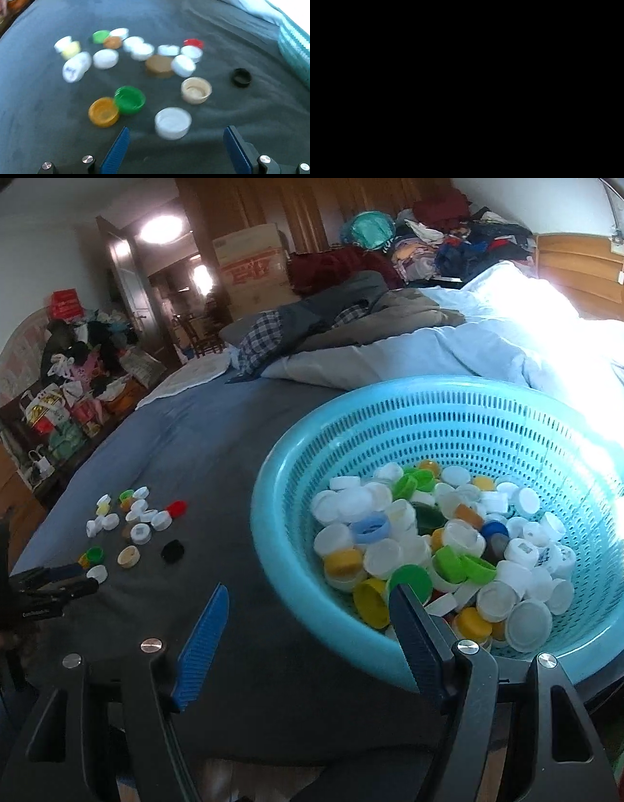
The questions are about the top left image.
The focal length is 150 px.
the depth at the white cap seen at (172, 123)? Answer in centimeters. A rough figure will do. Return JSON. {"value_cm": 14}
For a two-finger grasp, how wide is the white cap seen at (172, 123)? Answer in centimeters. A rough figure will do. Return JSON. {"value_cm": 3}
